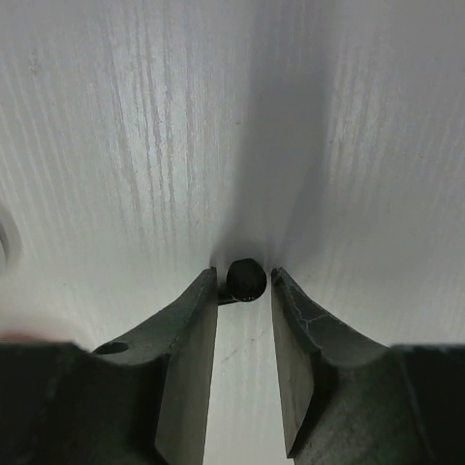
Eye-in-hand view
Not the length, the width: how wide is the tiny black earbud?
1.6 cm

